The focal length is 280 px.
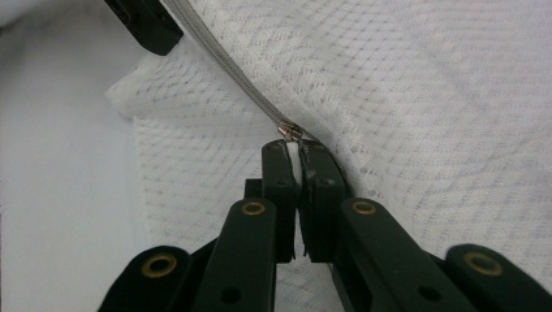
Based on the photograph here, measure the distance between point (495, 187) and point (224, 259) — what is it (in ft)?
0.36

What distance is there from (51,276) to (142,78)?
11.5 centimetres

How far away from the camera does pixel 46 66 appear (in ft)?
0.70

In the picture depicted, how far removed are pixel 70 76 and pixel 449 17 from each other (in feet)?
0.80

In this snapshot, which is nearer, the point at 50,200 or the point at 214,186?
the point at 214,186

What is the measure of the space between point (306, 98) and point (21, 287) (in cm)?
17.4

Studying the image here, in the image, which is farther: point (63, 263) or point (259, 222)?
point (63, 263)

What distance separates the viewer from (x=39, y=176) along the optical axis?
17.3 centimetres

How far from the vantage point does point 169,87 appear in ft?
0.49

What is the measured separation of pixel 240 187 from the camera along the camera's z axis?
0.12m

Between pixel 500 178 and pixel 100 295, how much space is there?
18.3cm

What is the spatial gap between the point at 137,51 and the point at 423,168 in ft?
0.63

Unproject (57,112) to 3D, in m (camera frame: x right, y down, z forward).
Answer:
(-0.148, -0.029, 0.191)

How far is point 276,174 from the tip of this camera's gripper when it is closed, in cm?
3.3

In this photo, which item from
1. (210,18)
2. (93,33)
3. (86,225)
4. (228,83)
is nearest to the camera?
(210,18)

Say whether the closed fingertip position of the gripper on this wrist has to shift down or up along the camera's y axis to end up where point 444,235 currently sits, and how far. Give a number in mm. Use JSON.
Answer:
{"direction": "down", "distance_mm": 25}

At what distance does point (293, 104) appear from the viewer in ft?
0.33

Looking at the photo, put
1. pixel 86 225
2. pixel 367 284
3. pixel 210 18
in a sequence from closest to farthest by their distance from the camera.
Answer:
pixel 367 284, pixel 210 18, pixel 86 225

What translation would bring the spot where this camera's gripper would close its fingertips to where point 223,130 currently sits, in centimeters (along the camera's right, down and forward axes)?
(-3.4, -1.9, 2.6)

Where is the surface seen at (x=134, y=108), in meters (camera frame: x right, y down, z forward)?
(-0.084, -0.028, 0.168)

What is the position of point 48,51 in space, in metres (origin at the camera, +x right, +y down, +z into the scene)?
(-0.177, -0.082, 0.220)

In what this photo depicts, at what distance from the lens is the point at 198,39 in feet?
0.34

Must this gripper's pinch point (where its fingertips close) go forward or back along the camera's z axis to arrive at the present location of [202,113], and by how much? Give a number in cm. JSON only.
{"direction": "forward", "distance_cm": 2.9}

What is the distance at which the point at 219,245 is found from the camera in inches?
2.32

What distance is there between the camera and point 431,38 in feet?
0.47

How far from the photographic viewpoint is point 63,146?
17.8cm

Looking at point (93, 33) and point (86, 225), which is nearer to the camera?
point (86, 225)
